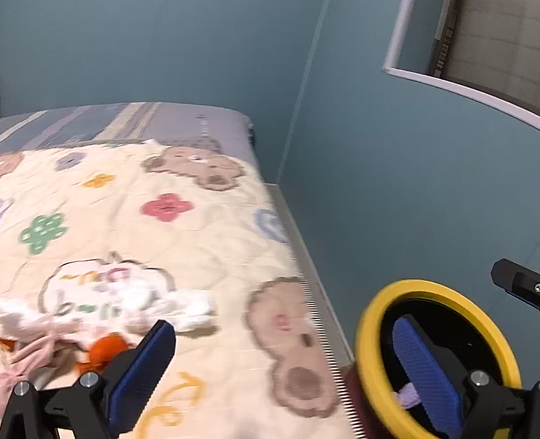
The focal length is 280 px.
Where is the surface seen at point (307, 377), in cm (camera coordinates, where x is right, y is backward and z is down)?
(3.6, -24.0, 15.7)

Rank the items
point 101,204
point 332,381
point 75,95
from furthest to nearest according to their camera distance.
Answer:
point 75,95, point 101,204, point 332,381

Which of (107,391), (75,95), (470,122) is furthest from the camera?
(75,95)

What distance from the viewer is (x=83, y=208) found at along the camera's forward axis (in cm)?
39.9

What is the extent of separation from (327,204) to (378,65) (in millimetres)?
601

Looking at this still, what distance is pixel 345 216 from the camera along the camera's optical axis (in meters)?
0.981

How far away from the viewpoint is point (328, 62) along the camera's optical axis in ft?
3.920

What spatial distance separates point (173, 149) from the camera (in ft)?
2.031

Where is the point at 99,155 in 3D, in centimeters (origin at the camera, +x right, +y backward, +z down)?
(-40.0, -54.7, -15.8)

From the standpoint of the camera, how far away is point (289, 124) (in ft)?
5.376

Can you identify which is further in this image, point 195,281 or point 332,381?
point 195,281

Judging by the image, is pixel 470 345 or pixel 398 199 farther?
pixel 398 199

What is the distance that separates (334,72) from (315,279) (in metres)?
0.945

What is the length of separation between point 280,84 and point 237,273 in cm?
143.4

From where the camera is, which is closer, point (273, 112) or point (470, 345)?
point (470, 345)

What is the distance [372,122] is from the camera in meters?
0.840

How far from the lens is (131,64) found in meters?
1.245

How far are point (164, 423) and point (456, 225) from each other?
61.7 centimetres

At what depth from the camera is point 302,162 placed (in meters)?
1.444

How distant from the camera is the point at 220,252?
1.235 ft

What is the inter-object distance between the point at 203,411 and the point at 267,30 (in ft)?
5.436

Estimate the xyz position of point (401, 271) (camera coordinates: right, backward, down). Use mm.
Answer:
(350, -663, 133)

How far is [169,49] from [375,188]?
1316 mm
